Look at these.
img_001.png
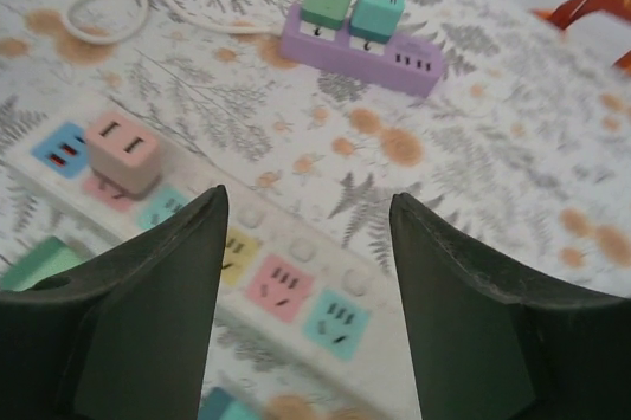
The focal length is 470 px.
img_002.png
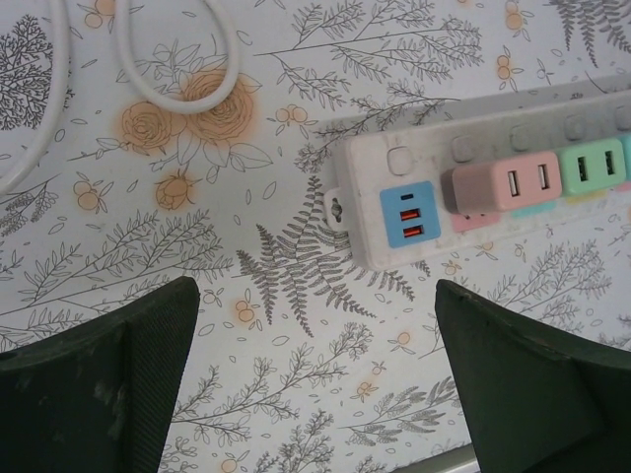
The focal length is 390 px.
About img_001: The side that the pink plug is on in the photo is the left.
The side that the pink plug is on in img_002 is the right.
